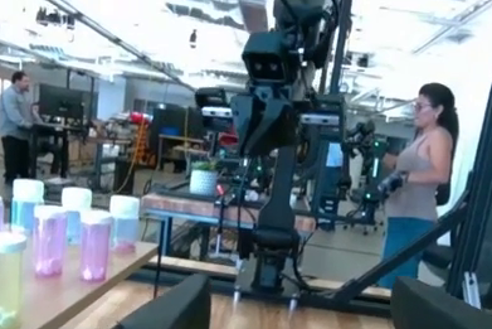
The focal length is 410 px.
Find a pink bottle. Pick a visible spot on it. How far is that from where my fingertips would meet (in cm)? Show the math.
Where the fingertips would meet: pixel (309, 295), depth ~ 11.0 cm
Pink bottle: pixel (97, 219), depth ~ 35.9 cm
Ahead = object depth - fingertip depth = 35.9 - 11.0 = 24.9 cm
Right of the fingertips ~ -16.4 cm
Down from the fingertips ~ -2.3 cm
Straight-line distance = sqrt(ahead**2 + right**2 + down**2) = sqrt(24.9**2 + (-16.4)**2 + (-2.3)**2) = 29.9 cm
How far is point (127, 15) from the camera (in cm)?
433.2
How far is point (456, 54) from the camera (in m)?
4.200
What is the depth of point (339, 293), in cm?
77.5
